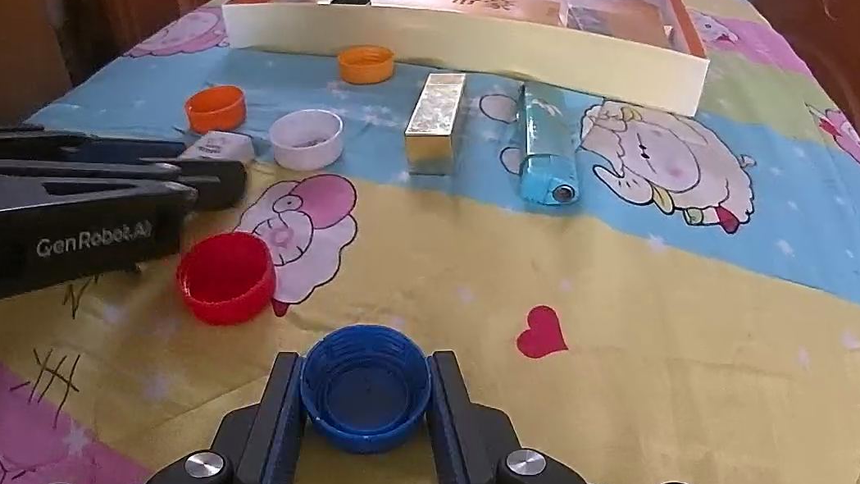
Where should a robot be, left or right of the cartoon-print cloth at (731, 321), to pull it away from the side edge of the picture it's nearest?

left

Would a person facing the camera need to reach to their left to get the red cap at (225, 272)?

no

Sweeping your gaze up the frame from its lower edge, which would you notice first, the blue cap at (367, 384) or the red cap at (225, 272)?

the blue cap

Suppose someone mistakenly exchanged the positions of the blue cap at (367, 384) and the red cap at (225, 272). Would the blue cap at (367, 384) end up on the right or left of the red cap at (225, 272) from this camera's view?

left

